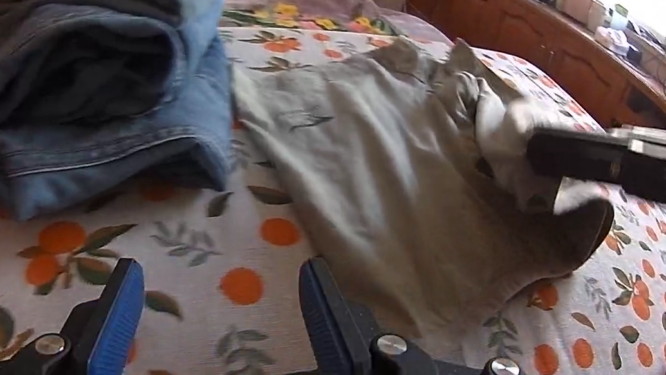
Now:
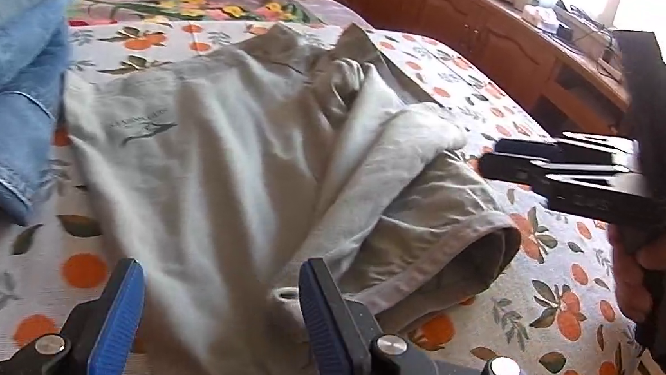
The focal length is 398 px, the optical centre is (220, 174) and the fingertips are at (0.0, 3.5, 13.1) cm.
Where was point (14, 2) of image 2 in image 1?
out of view
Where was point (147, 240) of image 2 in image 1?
[335, 208]
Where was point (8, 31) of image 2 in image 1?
[201, 19]
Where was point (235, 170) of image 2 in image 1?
[392, 158]
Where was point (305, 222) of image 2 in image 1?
[452, 203]
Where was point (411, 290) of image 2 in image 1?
[528, 262]
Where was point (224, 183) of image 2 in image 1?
[386, 168]
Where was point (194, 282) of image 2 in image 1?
[378, 242]
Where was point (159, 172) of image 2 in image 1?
[330, 155]
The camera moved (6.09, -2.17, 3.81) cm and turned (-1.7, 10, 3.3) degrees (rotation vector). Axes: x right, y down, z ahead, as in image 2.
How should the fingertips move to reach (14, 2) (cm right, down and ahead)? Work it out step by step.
Same point in image 1: out of view, so can't triangulate
Depth ≈ 18.8 cm
Right of the camera ≈ -11.7 cm
Down from the camera ≈ -9.8 cm
From the fingertips = (right, down, depth) - fingertips = (-11.7, -9.8, 18.8) - (0.0, 3.5, 13.1) = (-11.7, -13.3, 5.7) cm
Would the fingertips close on that exact spot? no
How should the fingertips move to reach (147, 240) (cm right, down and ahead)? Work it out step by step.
Same point in image 1: (335, 208)
Lens distortion: small
Corrected for the turn = (335, 208) rotated by (1.7, -10, -3.3) degrees = (264, 191)
Disparity in x = 264 - 147 = 117 px
Pixels from centre = 264 - 220 = 44 px
Depth = (focal length · move right - pixels from centre · move ahead) / disparity = (398 · 6.09 - 44 · 3.81) / 117 = (2423.82 - 167.64) / 117 = 2256.18 / 117 = 19.3 cm
Right of the camera = (x - centre x) · depth / focal length = (147 - 220) · 19.3 / 398 = -3.5 cm
Down from the camera = (y - centre y) · depth / focal length = (240 - 174) · 19.3 / 398 = 3.2 cm
From the fingertips = (right, down, depth) - fingertips = (-3.5, 3.2, 19.3) - (0.0, 3.5, 13.1) = (-3.5, -0.3, 6.2) cm
Would the fingertips close on that exact spot? no
